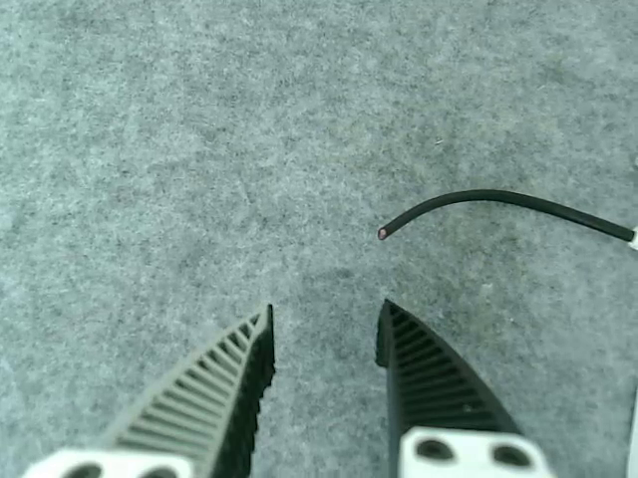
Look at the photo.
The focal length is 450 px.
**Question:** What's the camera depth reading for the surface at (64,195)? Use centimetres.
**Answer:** 19

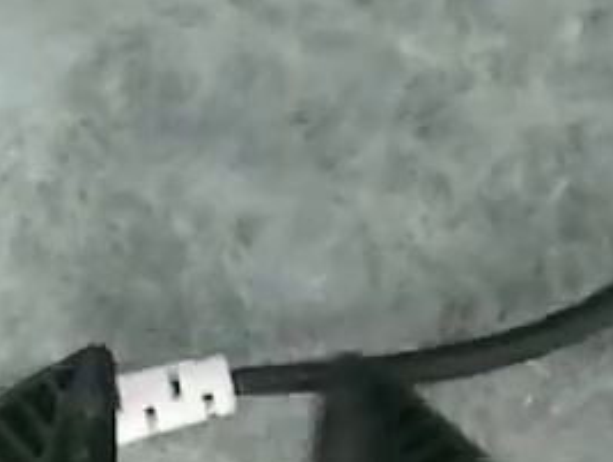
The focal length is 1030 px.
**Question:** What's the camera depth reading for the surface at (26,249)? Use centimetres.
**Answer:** 13

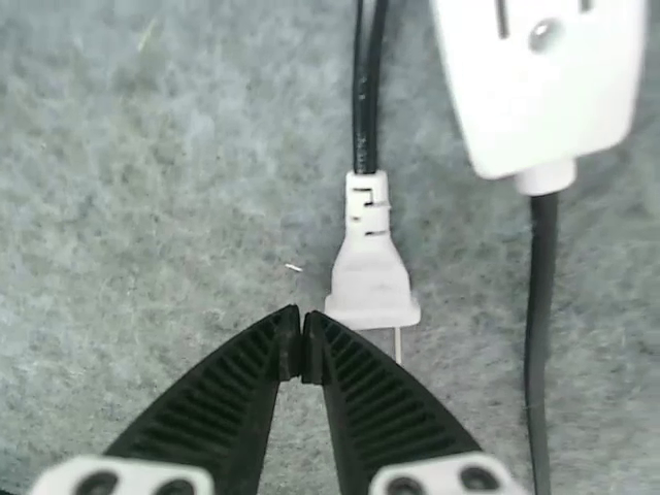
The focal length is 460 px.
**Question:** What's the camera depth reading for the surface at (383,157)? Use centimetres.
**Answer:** 11

